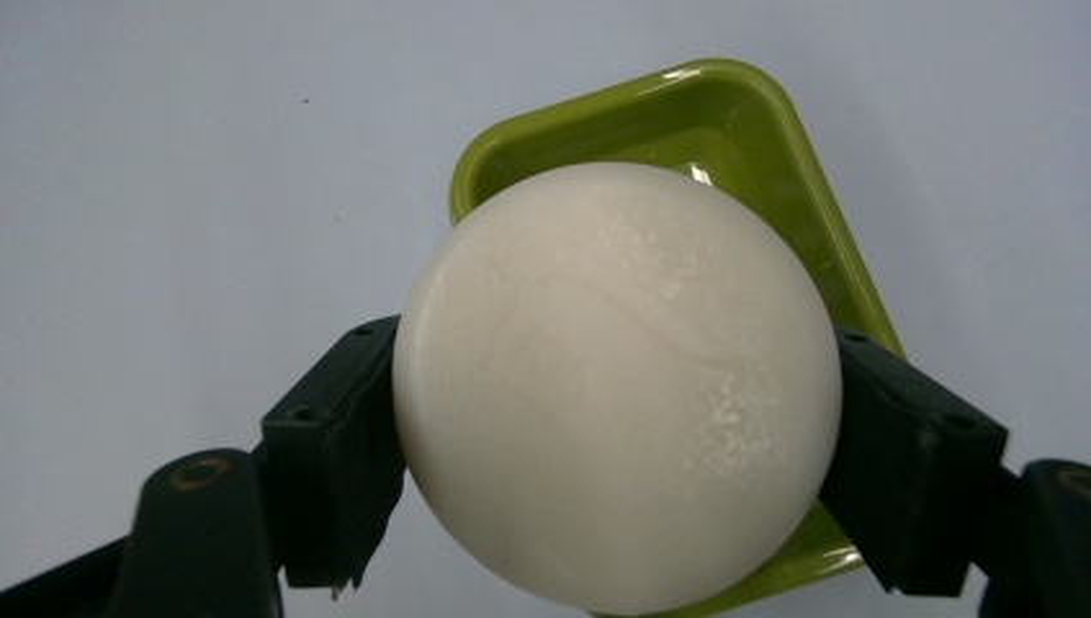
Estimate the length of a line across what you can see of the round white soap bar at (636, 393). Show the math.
True size: about 6.1 cm
Endpoints: (405, 316), (830, 458)
Apparent size = sqrt((830 - 405)^2 + (458 - 316)^2) = 448 px
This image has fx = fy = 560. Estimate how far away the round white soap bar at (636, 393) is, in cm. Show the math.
Depth = focal length * true size / apparent size = 560 * 6.1 / 448 = 7.6 cm
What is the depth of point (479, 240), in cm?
7.7
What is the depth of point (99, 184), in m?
0.194
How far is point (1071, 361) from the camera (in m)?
0.158
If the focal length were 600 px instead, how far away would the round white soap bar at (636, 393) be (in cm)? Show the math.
Depth = focal length * true size / apparent size = 600 * 6.1 / 448 = 8.2 cm
